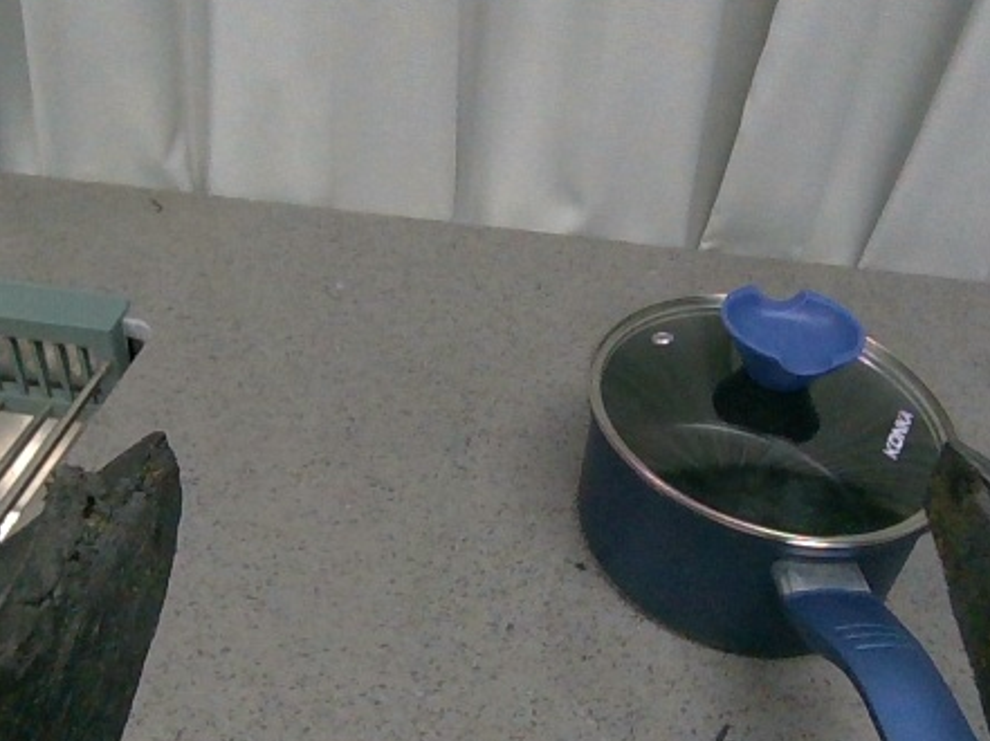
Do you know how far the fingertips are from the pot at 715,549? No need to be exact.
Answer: roughly 11in
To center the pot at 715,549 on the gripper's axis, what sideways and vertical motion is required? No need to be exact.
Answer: 4in right, 8in down
